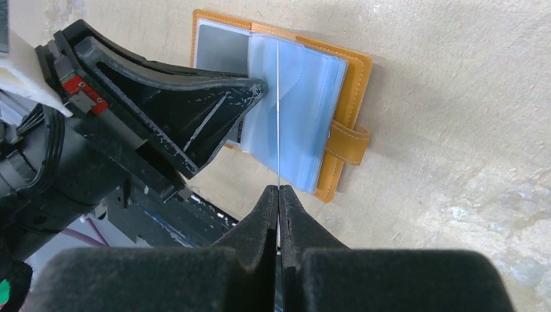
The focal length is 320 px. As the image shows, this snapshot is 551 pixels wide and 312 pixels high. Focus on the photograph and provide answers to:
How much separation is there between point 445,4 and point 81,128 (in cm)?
19.2

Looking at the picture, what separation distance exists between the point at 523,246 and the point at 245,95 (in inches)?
7.44

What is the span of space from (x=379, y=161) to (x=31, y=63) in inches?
7.68

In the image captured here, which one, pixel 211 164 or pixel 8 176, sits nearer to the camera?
pixel 8 176

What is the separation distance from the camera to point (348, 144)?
0.669ft

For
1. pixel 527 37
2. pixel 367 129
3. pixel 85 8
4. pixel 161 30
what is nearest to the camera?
pixel 527 37

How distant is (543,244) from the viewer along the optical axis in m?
0.171

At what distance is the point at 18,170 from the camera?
16.3cm

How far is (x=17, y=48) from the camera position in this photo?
139 mm

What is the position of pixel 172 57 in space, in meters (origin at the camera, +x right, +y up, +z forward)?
(-0.095, 0.091, 0.300)

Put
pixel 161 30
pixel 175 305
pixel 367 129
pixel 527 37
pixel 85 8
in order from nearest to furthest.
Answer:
pixel 175 305
pixel 527 37
pixel 367 129
pixel 161 30
pixel 85 8

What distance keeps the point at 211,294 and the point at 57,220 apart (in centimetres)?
18.7

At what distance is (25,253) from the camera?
17.9cm

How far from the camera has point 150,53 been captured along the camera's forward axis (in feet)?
1.042

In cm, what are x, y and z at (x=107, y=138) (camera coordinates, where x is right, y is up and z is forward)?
(-8.2, 0.8, 15.9)

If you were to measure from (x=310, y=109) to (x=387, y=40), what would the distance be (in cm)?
6.0

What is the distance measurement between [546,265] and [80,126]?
0.823 ft

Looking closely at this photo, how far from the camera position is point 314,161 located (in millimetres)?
215

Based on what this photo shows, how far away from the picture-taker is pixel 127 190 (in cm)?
40.2

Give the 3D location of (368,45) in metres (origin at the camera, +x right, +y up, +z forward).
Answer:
(0.057, 0.067, 0.196)

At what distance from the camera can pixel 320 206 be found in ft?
0.822

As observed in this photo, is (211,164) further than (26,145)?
Yes

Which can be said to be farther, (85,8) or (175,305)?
(85,8)
